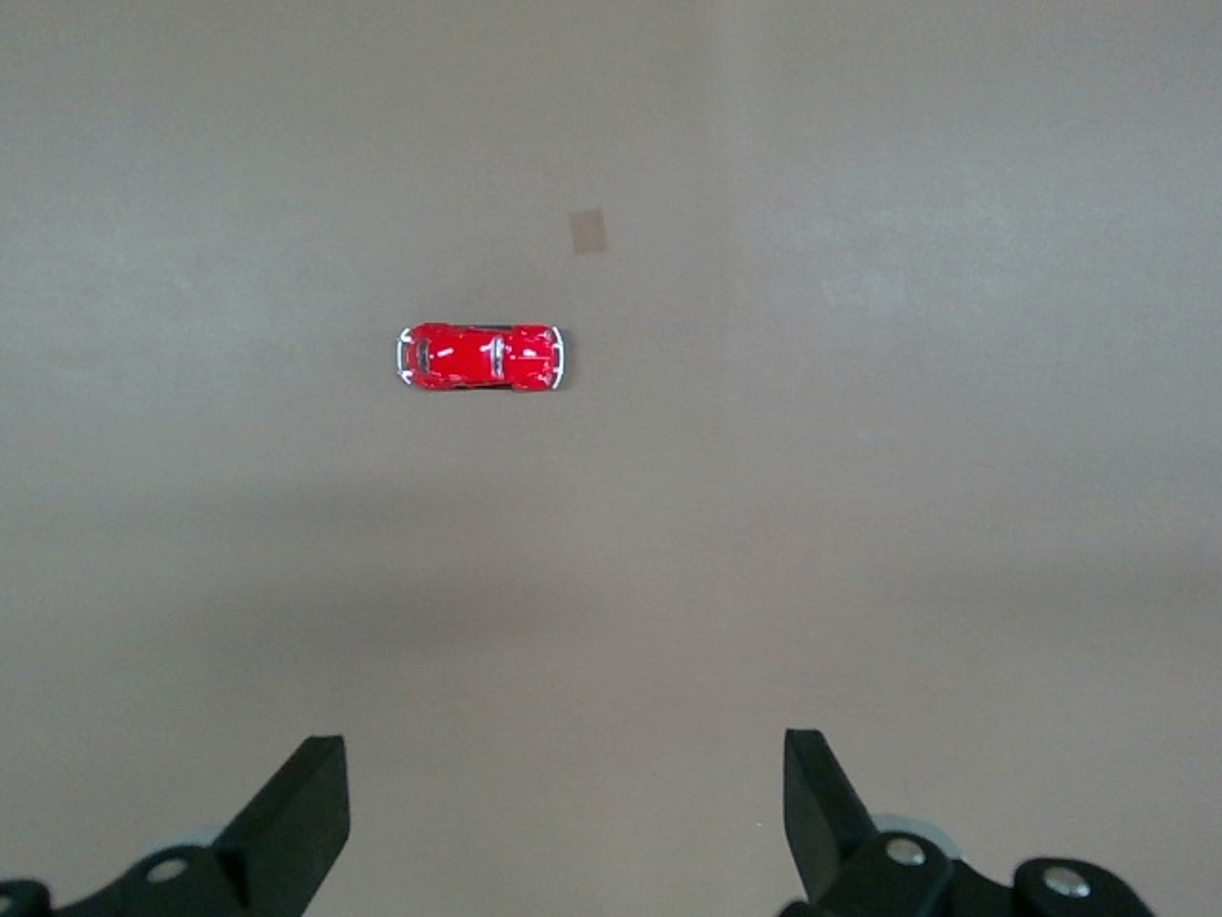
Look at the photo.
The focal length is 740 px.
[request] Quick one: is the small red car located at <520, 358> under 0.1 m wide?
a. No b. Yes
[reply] b
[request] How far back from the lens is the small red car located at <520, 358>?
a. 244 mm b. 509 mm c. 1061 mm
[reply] b
